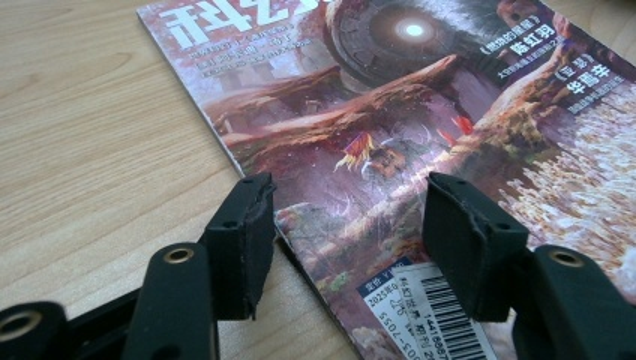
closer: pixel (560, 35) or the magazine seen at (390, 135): The magazine seen at (390, 135).
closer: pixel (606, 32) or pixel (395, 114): Pixel (395, 114).
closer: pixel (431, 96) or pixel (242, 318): Pixel (242, 318).
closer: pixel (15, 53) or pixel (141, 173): Pixel (141, 173).
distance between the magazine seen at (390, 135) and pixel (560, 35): 130 mm.
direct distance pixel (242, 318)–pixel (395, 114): 100 mm.
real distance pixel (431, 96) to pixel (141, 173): 126 mm.
